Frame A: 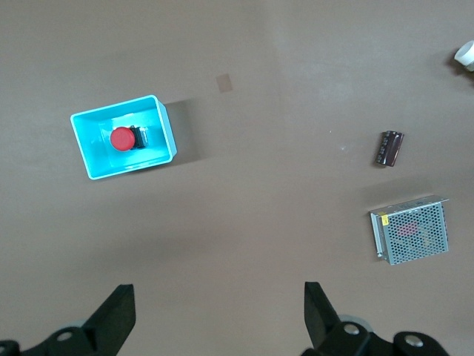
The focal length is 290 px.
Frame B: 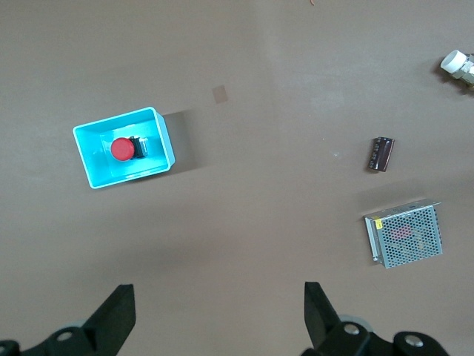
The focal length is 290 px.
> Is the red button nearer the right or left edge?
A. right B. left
B. left
